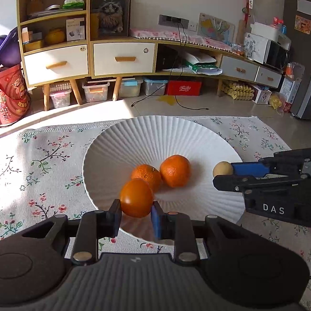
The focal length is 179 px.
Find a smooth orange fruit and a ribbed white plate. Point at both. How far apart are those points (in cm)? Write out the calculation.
Smooth orange fruit: at (136, 198), depth ~ 14.1 cm
Ribbed white plate: at (165, 134), depth ~ 27.4 cm
Offset across the image ~ 8.7 cm
Depth offset = 27.4 - 14.1 = 13.3 cm
Straight-line distance = sqrt(offset across the image**2 + depth offset**2) = sqrt(8.7**2 + 13.3**2) = 15.9 cm
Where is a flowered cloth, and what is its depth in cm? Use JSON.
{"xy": [21, 172], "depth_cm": 22.8}
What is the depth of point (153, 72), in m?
1.005
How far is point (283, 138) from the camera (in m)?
1.038
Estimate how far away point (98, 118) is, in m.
0.948
